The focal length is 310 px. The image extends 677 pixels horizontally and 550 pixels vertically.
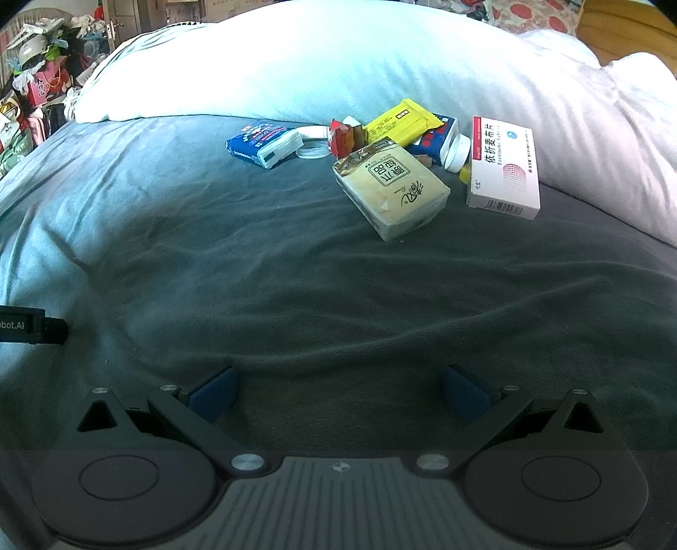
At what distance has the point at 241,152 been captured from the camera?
0.970 feet

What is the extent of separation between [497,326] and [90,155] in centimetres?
64.9

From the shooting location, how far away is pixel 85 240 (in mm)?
246

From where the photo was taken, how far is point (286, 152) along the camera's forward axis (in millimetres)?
294

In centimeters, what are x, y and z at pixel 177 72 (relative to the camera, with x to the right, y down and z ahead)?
(-27.5, -36.9, 37.4)

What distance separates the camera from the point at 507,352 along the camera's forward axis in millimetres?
154

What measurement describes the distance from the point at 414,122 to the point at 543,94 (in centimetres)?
14.5

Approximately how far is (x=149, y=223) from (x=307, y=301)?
18.7 cm

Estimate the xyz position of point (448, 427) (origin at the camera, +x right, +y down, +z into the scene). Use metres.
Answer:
(0.049, 0.062, 0.131)

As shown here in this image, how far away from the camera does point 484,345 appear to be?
0.16 meters

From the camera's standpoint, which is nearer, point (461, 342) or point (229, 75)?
point (461, 342)

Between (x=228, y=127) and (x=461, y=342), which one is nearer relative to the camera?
(x=461, y=342)

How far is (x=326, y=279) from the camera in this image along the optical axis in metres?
0.19

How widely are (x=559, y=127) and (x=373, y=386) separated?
0.30 m

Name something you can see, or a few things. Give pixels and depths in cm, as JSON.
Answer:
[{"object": "white-capped bottle", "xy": [455, 150], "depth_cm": 26.0}, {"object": "beige tissue pack", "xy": [391, 188], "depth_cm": 20.8}, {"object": "grey bedspread", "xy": [295, 275], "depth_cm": 19.7}, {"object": "yellow wrapper", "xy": [402, 123], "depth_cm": 27.3}, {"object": "white medicine box", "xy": [503, 167], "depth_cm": 22.4}, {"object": "blue tissue pack", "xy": [265, 142], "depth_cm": 28.7}]

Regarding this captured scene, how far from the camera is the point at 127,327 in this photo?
7.19 inches

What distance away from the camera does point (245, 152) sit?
0.29 m

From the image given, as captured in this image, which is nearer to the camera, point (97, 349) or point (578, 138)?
point (97, 349)
